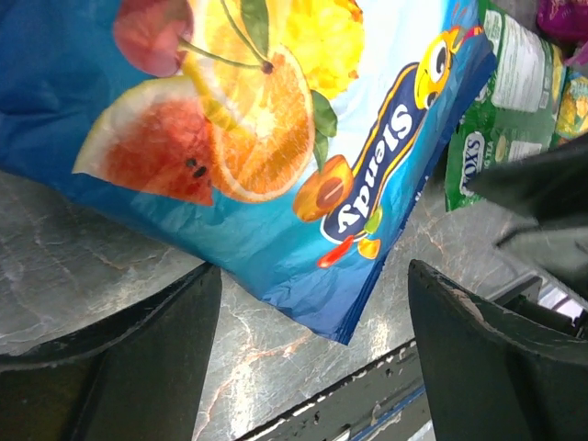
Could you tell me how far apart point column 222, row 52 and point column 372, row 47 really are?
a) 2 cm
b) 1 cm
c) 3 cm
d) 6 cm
d
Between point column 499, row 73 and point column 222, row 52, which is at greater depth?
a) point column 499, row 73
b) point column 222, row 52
a
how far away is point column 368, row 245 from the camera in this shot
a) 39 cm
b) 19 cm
b
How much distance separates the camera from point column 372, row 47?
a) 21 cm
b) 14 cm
b
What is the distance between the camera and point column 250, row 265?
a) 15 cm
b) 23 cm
a
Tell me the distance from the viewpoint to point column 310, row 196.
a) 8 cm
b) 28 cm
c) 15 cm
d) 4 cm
c
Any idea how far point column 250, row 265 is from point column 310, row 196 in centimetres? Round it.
3 cm
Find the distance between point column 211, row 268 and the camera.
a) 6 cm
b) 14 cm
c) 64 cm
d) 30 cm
b
